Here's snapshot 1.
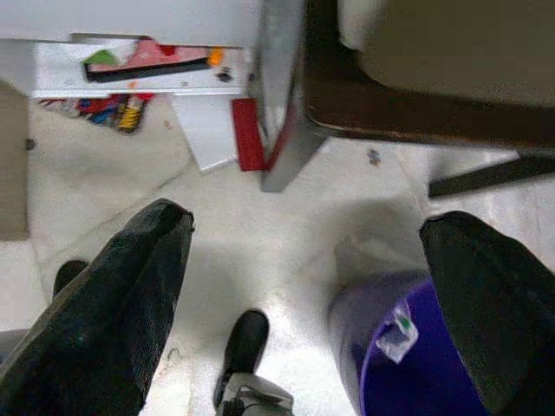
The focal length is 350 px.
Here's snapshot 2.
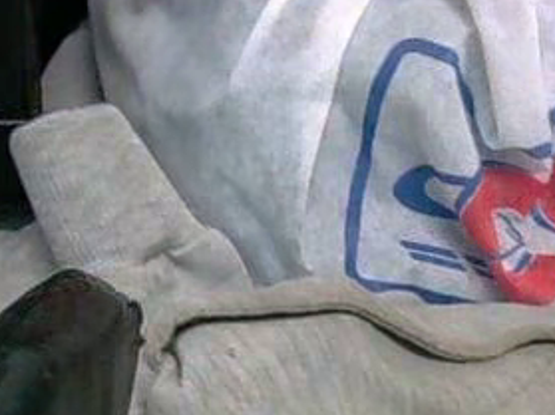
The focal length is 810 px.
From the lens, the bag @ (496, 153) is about 0.30 m away.
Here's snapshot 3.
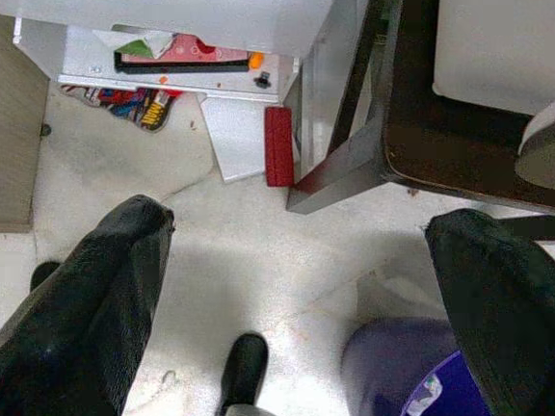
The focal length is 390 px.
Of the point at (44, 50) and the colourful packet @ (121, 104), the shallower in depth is the point at (44, 50).
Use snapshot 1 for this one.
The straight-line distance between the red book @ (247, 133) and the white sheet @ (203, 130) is 0.08 m.
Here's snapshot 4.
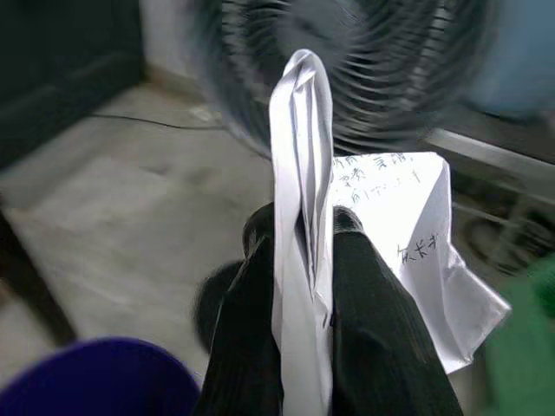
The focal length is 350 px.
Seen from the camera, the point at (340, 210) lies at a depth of 0.08 m.
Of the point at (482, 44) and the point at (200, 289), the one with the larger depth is the point at (200, 289).
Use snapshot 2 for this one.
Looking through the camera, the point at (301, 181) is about 0.30 m away.
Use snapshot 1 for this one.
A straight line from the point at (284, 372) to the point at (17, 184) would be 0.60 m long.
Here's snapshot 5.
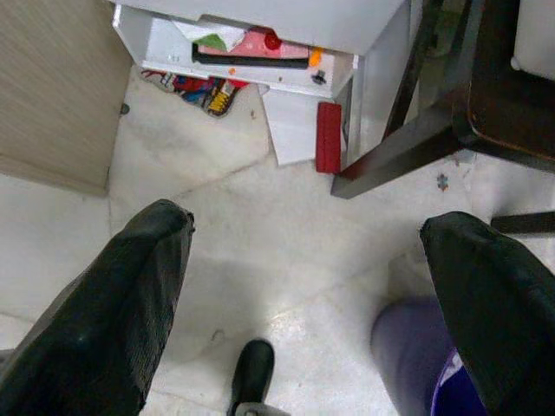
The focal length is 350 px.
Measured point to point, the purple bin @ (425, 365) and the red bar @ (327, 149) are 0.41 m apart.
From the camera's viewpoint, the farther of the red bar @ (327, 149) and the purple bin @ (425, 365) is the red bar.
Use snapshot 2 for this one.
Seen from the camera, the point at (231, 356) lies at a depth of 0.19 m.
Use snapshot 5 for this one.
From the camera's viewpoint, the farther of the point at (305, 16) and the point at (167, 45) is the point at (167, 45).
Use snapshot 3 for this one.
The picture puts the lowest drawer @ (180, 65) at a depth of 0.63 m.
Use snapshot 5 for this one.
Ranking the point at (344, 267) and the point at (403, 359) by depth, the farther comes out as the point at (344, 267).
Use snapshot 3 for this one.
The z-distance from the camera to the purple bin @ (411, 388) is 0.43 m.
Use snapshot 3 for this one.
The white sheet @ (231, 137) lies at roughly 0.69 m from the camera.
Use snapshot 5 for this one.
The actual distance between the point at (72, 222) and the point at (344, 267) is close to 0.53 m.
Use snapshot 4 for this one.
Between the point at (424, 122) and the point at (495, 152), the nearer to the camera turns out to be the point at (424, 122).
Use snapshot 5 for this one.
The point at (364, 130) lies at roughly 0.68 m from the camera.
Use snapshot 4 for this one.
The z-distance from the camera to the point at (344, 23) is 0.28 m.
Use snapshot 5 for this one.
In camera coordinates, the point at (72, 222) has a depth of 0.66 m.
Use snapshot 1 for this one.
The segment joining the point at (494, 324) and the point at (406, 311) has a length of 0.68 m.
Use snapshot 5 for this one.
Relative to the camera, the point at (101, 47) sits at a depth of 0.56 m.
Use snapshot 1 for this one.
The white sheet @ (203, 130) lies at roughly 0.68 m from the camera.
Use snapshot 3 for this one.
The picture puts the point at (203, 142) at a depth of 0.70 m.
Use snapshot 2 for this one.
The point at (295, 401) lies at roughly 0.19 m from the camera.
